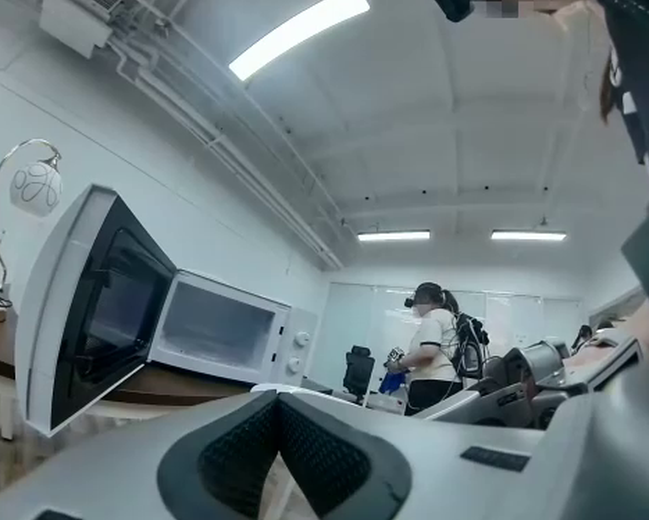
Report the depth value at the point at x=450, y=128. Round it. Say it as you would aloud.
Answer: Two hundred forty-seven centimetres
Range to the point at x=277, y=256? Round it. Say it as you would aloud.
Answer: Three hundred sixty-three centimetres
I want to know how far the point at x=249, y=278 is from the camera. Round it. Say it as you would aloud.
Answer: Three hundred nine centimetres
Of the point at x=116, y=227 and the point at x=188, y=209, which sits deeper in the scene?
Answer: The point at x=188, y=209
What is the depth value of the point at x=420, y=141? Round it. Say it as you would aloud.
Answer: Two hundred eighty-three centimetres
